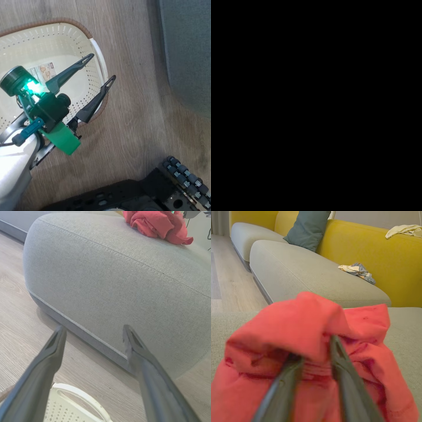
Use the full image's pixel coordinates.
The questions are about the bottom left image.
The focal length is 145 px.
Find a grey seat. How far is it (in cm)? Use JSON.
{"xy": [131, 284], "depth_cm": 28.3}
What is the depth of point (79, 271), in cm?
33.1
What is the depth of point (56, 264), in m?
0.36
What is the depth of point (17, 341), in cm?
46.1
